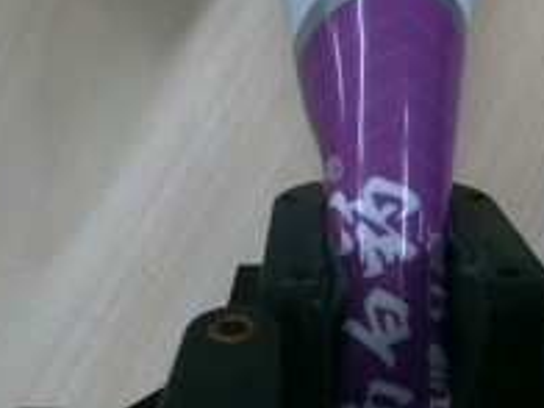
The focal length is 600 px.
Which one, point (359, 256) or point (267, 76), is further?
point (267, 76)

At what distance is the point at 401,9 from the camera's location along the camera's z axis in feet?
0.275

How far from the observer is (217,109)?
144 millimetres

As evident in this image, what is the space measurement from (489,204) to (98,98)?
0.317 feet

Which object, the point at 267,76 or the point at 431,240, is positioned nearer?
the point at 431,240

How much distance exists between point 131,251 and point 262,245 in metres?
0.030

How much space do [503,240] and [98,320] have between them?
9.9cm

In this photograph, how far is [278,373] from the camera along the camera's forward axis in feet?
0.204

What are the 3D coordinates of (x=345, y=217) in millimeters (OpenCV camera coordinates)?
(11, 2, 87)

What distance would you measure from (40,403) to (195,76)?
0.274ft

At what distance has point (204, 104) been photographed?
0.474ft

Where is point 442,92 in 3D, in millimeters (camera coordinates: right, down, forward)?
(25, -16, 85)

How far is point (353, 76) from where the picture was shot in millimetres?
86

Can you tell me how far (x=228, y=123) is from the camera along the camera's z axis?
0.144 metres

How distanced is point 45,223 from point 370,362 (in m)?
0.094

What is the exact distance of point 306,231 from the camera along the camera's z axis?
3.41 inches

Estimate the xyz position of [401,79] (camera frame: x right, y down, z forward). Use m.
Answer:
(0.019, -0.018, 0.084)

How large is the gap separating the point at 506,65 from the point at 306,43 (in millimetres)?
69

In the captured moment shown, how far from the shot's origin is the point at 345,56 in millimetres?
86

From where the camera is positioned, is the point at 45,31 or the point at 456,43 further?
the point at 45,31

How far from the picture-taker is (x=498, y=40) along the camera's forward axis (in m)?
0.138
